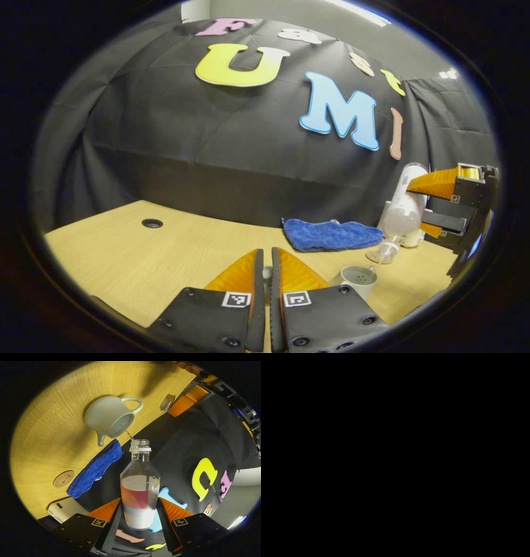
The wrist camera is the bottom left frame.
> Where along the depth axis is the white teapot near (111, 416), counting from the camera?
That's 10.6 centimeters.
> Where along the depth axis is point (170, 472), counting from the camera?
That's 46.1 centimeters.
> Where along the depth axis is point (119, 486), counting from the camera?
That's 45.0 centimeters.
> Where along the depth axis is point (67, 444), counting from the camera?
That's 14.3 centimeters.
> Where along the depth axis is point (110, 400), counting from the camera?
That's 10.6 centimeters.
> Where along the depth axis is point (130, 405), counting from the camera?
That's 19.7 centimeters.
